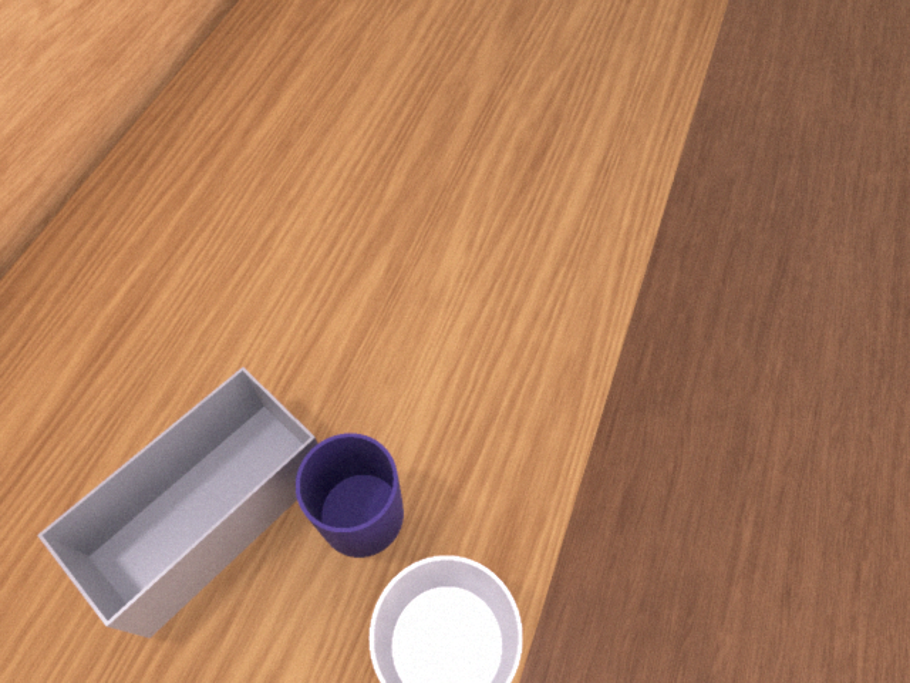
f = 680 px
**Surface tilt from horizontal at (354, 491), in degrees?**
roughly 0 deg

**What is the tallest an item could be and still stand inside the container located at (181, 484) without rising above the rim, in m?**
roughly 0.082 meters

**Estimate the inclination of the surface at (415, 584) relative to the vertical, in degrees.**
roughly 8 deg

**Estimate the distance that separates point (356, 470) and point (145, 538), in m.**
roughly 0.202 meters

